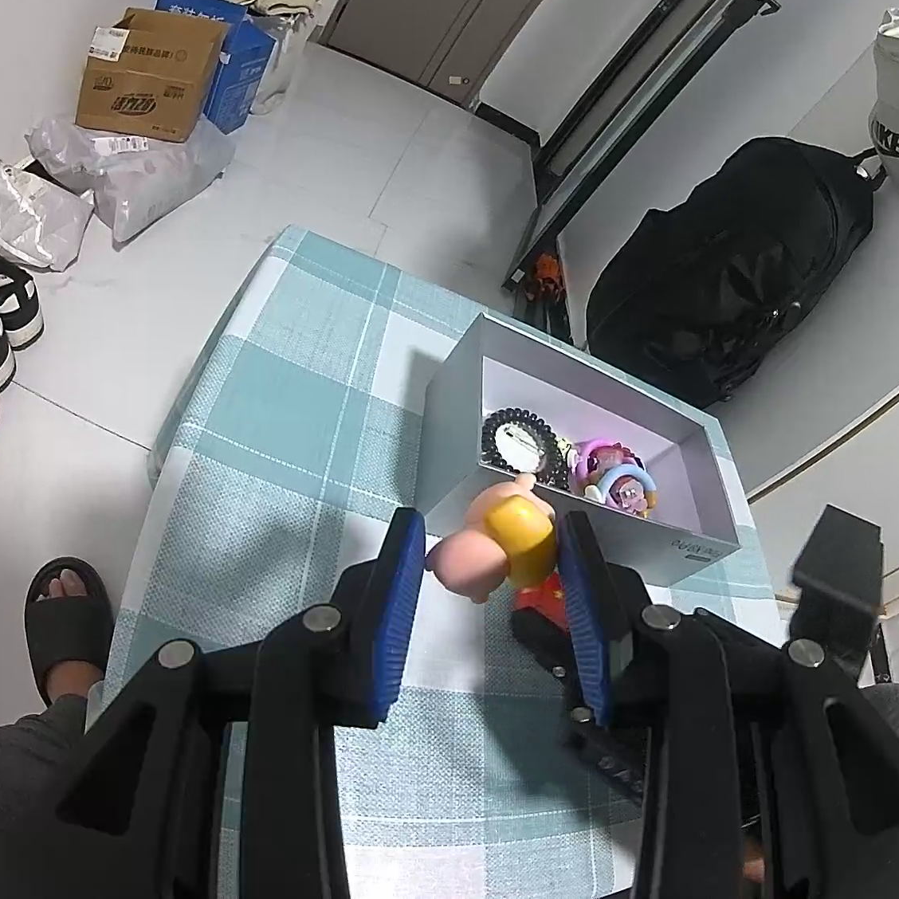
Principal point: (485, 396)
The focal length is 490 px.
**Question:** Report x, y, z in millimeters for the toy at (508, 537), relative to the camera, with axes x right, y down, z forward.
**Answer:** (5, 30, 110)

